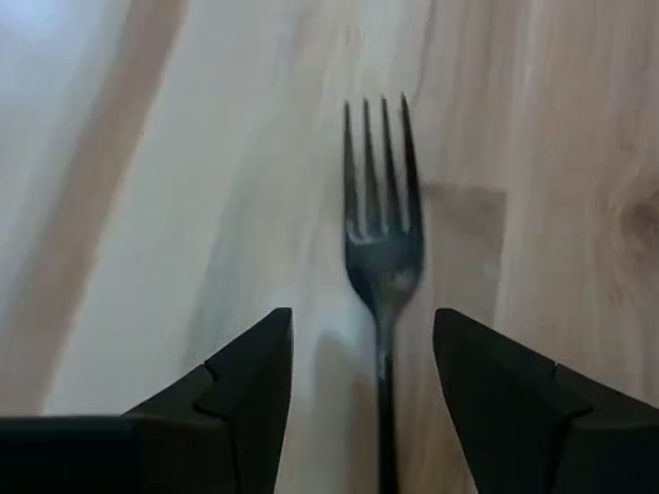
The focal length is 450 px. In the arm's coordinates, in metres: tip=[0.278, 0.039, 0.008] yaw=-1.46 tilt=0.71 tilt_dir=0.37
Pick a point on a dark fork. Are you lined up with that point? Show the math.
Dark fork: pixel (380, 247)
Spot straight below the gripper: (374, 340)
Error right in the image: about 0.003 m
Error up in the image: about 0.028 m
Image right, in the arm's axes = (cos(yaw), sin(yaw)) = (cos(-1.46), sin(-1.46)) = (0.111, -0.994)
Image up, in the arm's axes = (-sin(yaw), cos(yaw)) = (0.994, 0.111)
Move = error right * image right + error up * image up = 0.003 * (0.111, -0.994) + 0.028 * (0.994, 0.111) = (0.028, 0.000) m
New position = tip + move = (0.278, 0.039) + (0.028, 0.000) = (0.306, 0.039) m
Length of the move = sqrt(0.028^2 + 0.000^2) = 0.028 m
Lined up (within 0.02 m)? 0.028 >= 0.02, so no
